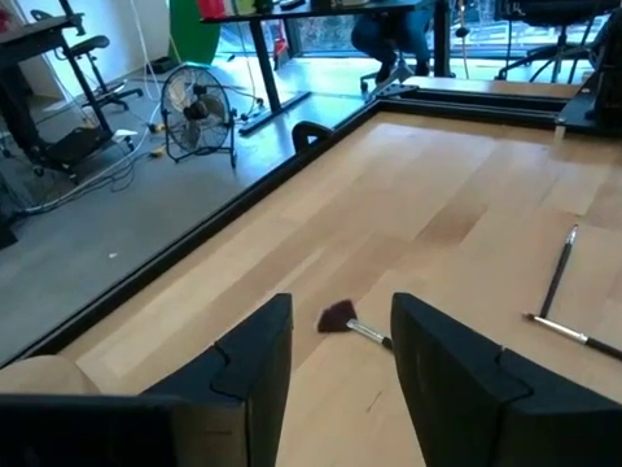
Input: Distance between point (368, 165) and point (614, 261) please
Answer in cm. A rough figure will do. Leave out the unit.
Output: 34
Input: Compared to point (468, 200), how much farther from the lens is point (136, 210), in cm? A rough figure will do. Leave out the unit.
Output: 201
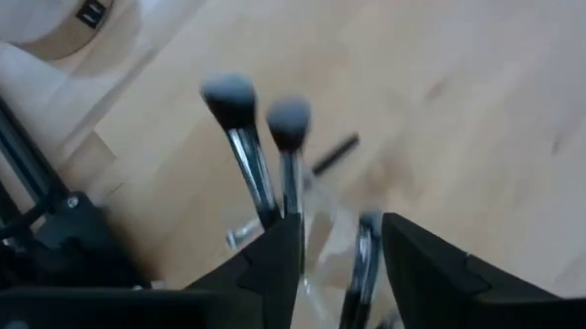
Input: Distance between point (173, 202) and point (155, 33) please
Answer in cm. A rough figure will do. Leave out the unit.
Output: 18
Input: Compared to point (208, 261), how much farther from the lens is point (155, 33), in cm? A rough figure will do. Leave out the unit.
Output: 8
